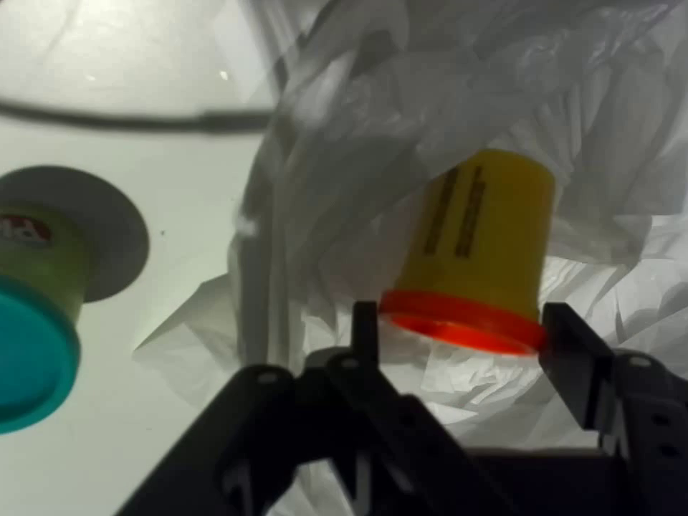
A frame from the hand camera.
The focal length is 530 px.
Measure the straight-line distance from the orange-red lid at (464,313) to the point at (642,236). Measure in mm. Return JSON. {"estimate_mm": 104}
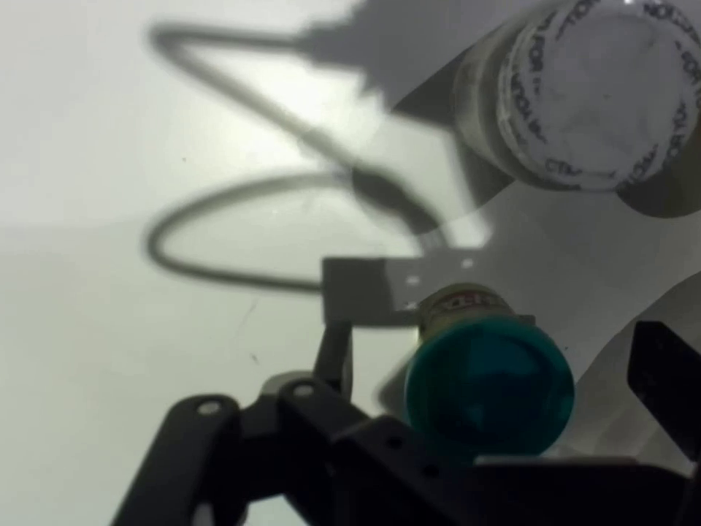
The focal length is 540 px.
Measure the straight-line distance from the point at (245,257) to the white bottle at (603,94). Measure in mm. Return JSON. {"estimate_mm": 144}
